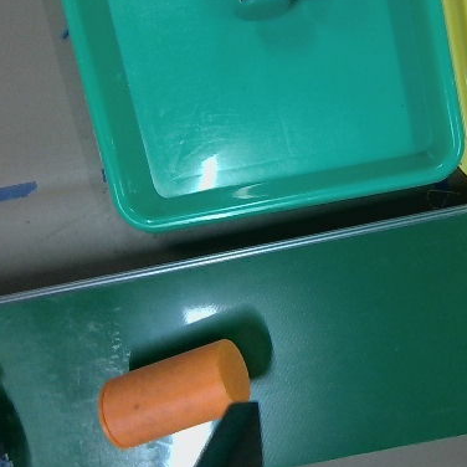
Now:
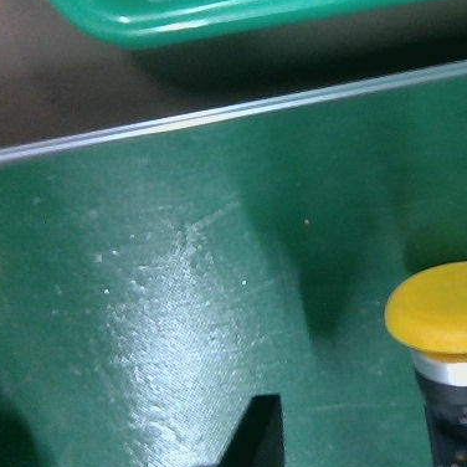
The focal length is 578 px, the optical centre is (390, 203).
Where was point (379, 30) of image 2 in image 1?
[267, 219]
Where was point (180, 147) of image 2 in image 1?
[166, 279]
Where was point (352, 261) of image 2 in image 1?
[234, 325]
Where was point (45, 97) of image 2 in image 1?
[112, 251]
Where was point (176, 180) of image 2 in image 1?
[164, 292]
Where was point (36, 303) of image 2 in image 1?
[106, 343]
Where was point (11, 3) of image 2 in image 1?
[101, 210]
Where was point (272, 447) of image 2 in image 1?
on the gripper
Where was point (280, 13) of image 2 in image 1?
[214, 218]
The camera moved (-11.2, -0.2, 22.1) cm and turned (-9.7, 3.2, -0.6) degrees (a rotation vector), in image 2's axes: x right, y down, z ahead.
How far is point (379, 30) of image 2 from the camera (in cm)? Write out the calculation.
Match in image 1: (267, 219)
Lens distortion: small
Without the rotation = (267, 219) rotated by (9.7, -3.2, 0.6) degrees = (232, 119)
Parallax in x = 232 − 379 = -147 px
Pixels from centre = 232 − 390 = -158 px
Depth = (focal length × move right − pixels from centre × move ahead) ÷ parallax = (578 × (-11.2) − (-158) × 22.1) ÷ (-147) = (-6473.6 − (-3491.8)) ÷ (-147) = -2981.8 ÷ (-147) = 20.3 cm
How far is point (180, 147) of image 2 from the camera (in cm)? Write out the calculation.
Match in image 1: (166, 279)
Lens distortion: small
Without the rotation = (166, 279) rotated by (9.7, -3.2, 0.6) degrees = (130, 179)
Parallax in x = 130 − 180 = -50 px
Pixels from centre = 130 − 390 = -260 px
Depth = (focal length × move right − pixels from centre × move ahead) ÷ parallax = (578 × (-11.2) − (-260) × 22.1) ÷ (-50) = (-6473.6 − (-5746)) ÷ (-50) = -727.6 ÷ (-50) = 14.6 cm
